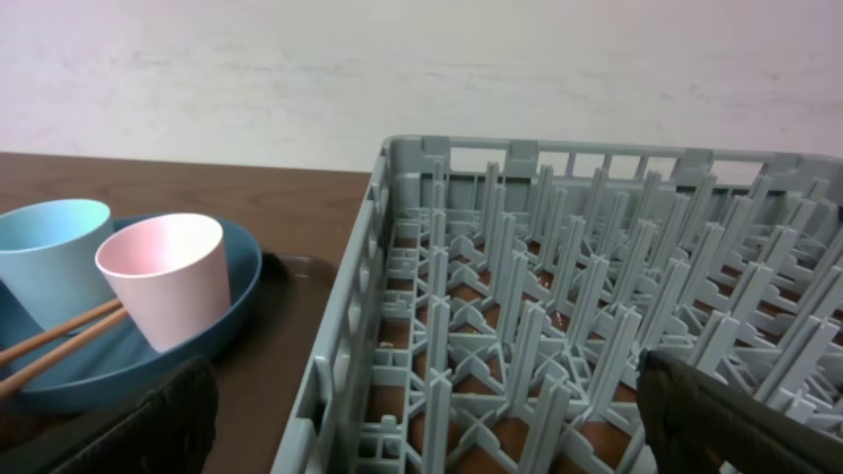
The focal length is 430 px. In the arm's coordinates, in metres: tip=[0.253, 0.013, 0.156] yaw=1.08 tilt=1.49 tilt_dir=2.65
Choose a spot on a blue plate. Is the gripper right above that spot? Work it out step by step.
Blue plate: at (112, 360)
Going straight down, the gripper lands: below the image
Offset right in the image ≈ -0.219 m
Offset up in the image ≈ 0.153 m
Image right, in the arm's axes = (cos(yaw), sin(yaw)) = (cos(1.08), sin(1.08)) = (0.471, 0.882)
Image up, in the arm's axes = (-sin(yaw), cos(yaw)) = (-0.882, 0.471)
Move = offset right × image right + offset up × image up = -0.219 × (0.471, 0.882) + 0.153 × (-0.882, 0.471) = (-0.238, -0.121) m
Target = tip + move = (0.253, 0.013) + (-0.238, -0.121) = (0.015, -0.108) m
Length of the move = √((-0.238)² + (-0.121)²) = 0.267 m
Lined up (within 0.02 m)? 0.267 ≥ 0.02, so no
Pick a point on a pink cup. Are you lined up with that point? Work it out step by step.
Pink cup: at (186, 290)
Going straight down, the gripper lands: below the image
Offset right in the image ≈ -0.147 m
Offset up in the image ≈ 0.149 m
Image right, in the arm's axes = (cos(yaw), sin(yaw)) = (cos(1.08), sin(1.08)) = (0.471, 0.882)
Image up, in the arm's axes = (-sin(yaw), cos(yaw)) = (-0.882, 0.471)
Move = offset right × image right + offset up × image up = -0.147 × (0.471, 0.882) + 0.149 × (-0.882, 0.471) = (-0.201, -0.059) m
Target = tip + move = (0.253, 0.013) + (-0.201, -0.059) = (0.052, -0.046) m
Length of the move = √((-0.201)² + (-0.059)²) = 0.209 m
Lined up (within 0.02 m)? 0.209 ≥ 0.02, so no
